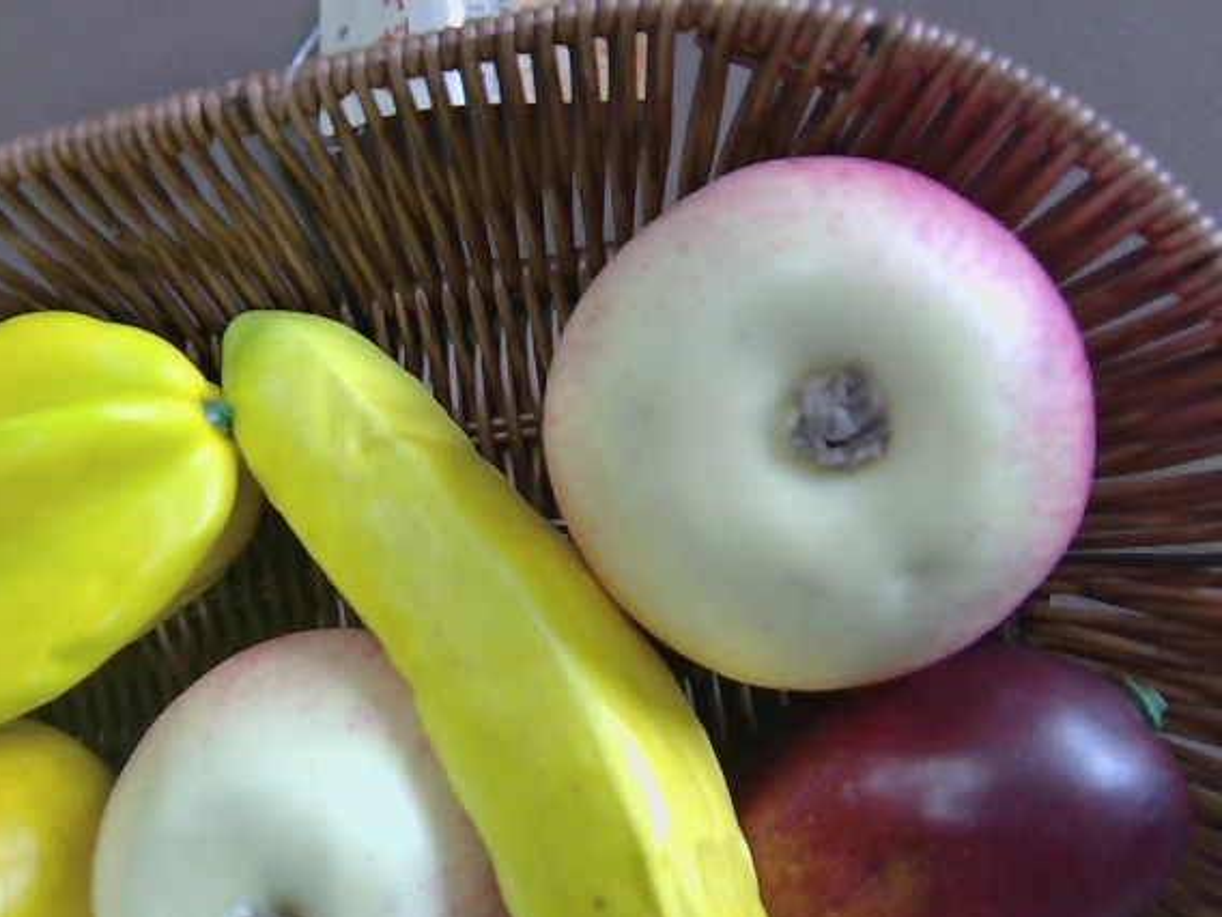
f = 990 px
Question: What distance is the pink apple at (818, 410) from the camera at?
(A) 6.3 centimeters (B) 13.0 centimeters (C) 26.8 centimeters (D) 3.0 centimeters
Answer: B

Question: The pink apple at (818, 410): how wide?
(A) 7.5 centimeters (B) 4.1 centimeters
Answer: A

